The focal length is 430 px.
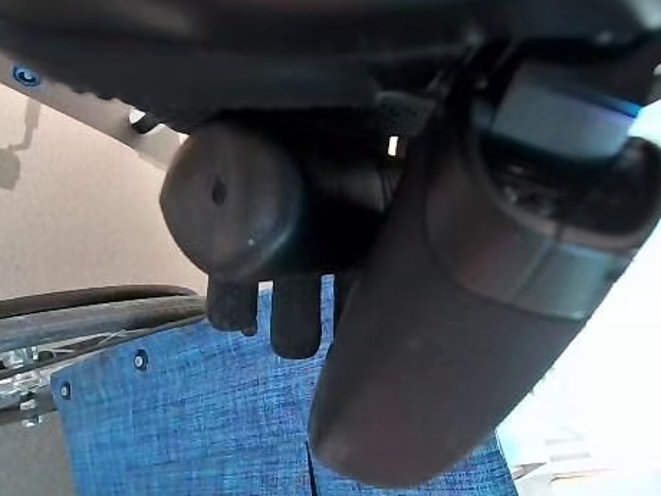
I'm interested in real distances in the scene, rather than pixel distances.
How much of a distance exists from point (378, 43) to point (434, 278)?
0.030 metres

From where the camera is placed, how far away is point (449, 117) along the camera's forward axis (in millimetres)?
59

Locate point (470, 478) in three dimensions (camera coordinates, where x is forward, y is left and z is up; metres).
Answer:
(0.207, -0.069, -0.112)

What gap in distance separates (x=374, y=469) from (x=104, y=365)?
1.272 ft

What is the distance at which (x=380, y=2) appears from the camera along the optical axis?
0.047 m

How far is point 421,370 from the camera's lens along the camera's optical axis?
0.068m

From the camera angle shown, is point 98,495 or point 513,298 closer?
point 513,298

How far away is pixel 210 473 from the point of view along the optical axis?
310mm

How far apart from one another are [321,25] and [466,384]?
0.053 metres

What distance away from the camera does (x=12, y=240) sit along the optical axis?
753 mm

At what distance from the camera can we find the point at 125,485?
37.1 centimetres

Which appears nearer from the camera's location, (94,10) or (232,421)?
(94,10)

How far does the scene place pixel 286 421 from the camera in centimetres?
27.6

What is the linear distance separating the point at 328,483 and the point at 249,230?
222mm

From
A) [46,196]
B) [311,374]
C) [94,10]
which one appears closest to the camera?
[94,10]

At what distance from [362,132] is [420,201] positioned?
30mm

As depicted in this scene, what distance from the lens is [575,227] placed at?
0.174ft

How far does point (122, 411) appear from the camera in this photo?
0.378m

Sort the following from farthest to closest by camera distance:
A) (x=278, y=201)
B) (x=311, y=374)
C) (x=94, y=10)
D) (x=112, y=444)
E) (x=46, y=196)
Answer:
(x=46, y=196) > (x=112, y=444) > (x=311, y=374) > (x=278, y=201) > (x=94, y=10)

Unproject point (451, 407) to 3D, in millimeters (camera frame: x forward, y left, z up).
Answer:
(70, -20, -26)

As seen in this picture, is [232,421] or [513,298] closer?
[513,298]

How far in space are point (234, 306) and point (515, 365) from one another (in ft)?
0.310

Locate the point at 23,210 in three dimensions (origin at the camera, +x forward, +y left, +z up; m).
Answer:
(0.785, 0.546, 0.065)
